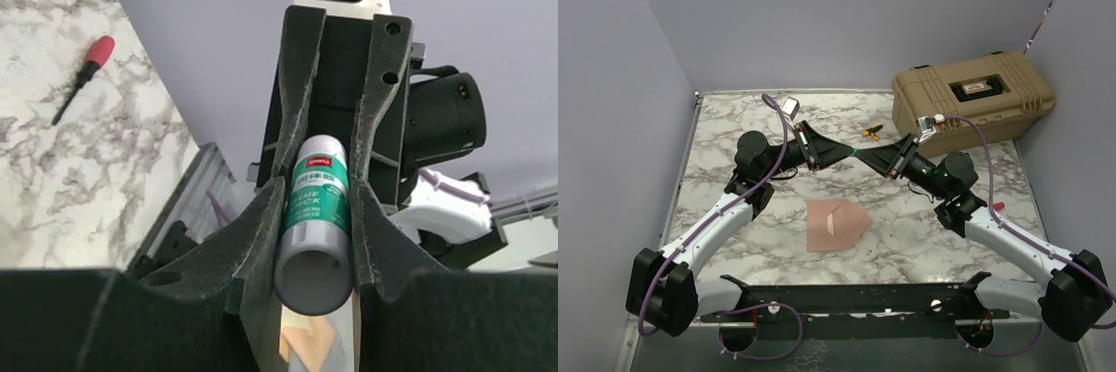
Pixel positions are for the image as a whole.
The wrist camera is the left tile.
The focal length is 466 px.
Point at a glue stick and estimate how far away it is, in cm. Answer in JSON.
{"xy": [314, 227], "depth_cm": 10.4}
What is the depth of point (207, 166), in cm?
81.5
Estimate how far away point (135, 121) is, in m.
0.65
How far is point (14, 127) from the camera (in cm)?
45.0
